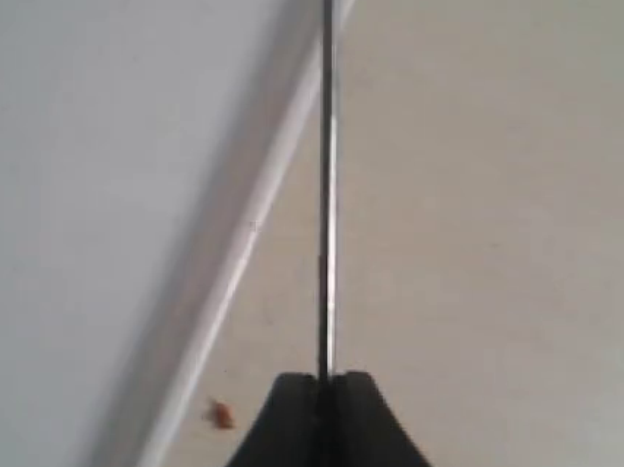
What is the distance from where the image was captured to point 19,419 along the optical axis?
0.215m

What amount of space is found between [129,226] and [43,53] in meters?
0.057

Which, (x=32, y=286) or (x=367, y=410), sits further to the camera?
(x=32, y=286)

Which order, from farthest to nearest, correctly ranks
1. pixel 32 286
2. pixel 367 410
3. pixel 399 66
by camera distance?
pixel 399 66
pixel 32 286
pixel 367 410

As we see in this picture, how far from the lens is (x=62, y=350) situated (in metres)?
0.217

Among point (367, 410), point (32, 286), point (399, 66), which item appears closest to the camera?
point (367, 410)

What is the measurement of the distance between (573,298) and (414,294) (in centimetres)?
5.7

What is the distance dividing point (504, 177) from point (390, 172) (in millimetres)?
40

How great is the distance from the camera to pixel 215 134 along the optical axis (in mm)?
225

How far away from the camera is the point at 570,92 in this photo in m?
0.248

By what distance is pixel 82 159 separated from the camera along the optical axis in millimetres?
218

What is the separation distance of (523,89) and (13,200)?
0.167 metres

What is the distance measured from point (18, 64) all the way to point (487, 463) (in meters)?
0.196

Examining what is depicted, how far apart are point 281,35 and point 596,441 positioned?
175mm

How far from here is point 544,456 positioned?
24.8 centimetres

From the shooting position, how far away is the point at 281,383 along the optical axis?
0.367 feet

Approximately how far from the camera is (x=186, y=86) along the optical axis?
22.3 cm

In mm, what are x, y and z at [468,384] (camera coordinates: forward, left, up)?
(242, -53, -51)

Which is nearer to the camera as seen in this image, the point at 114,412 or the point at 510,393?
the point at 114,412

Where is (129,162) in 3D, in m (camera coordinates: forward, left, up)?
(0.220, 0.056, 0.022)

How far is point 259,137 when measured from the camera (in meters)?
0.225

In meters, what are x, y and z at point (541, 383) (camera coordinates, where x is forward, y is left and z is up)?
(0.247, -0.078, -0.051)
